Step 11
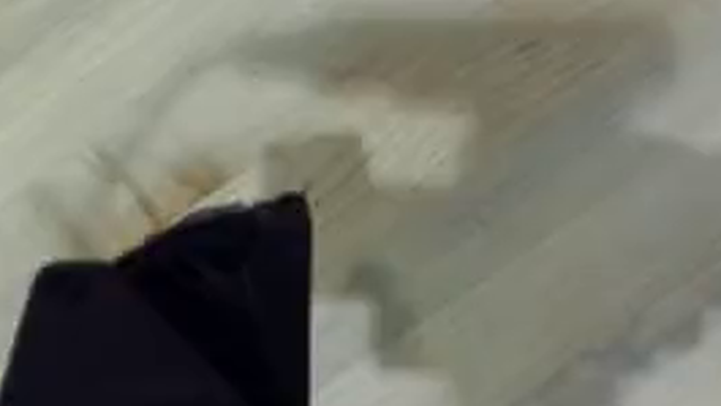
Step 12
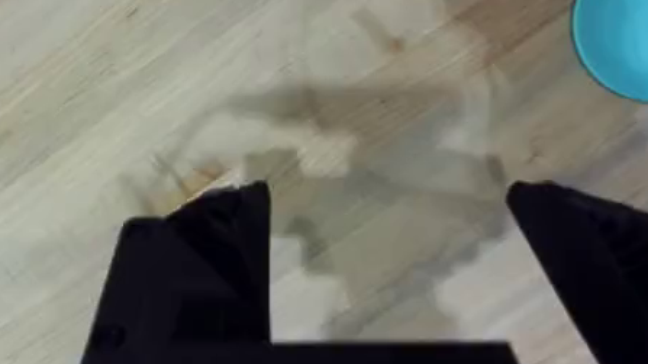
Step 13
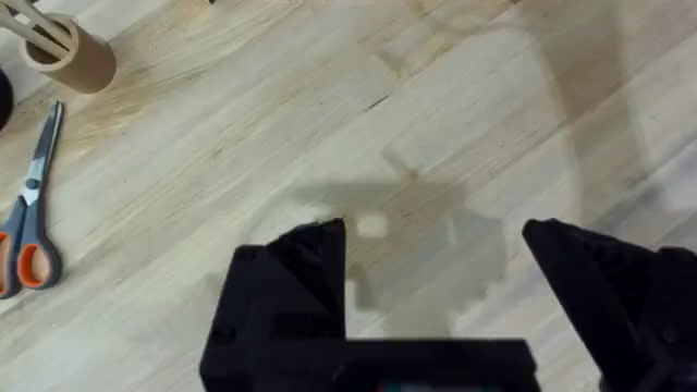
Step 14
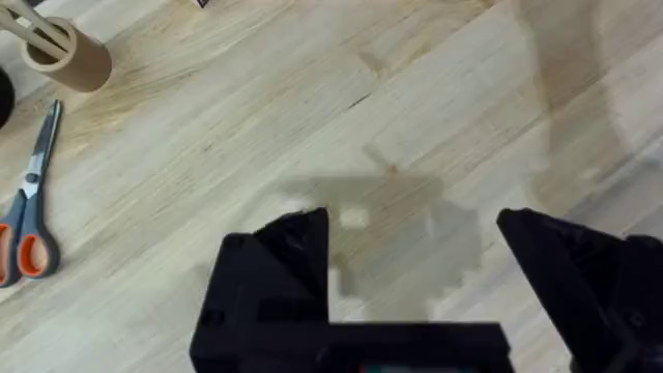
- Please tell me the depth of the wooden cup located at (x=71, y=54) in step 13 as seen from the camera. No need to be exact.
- 0.38 metres.
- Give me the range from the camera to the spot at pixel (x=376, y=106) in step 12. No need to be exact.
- 0.41 metres.
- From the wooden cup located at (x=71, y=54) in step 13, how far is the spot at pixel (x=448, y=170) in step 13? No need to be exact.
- 0.38 metres.
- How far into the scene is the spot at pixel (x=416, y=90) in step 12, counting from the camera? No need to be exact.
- 0.41 metres.
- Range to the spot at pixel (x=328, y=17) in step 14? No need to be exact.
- 0.43 metres.
